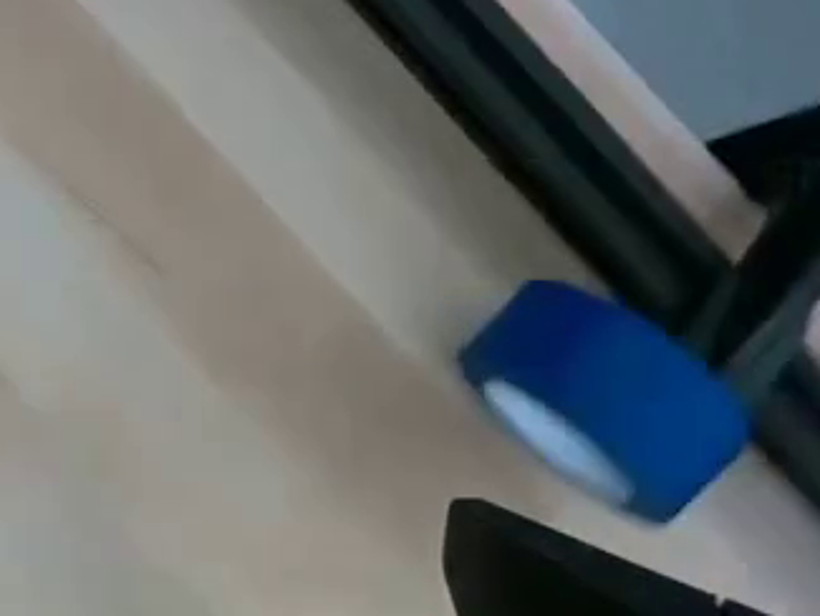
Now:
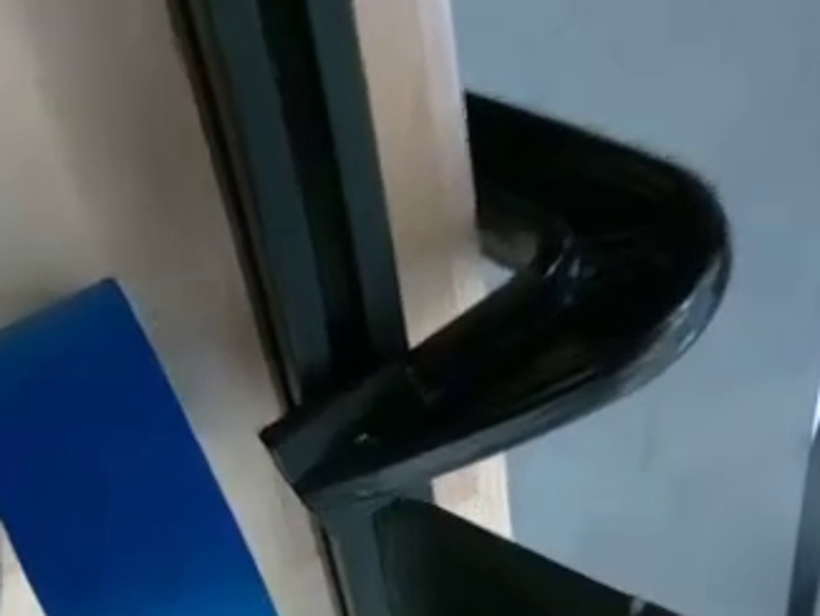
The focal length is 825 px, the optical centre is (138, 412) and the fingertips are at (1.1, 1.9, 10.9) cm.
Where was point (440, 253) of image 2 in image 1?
[733, 217]
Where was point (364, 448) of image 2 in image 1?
[735, 325]
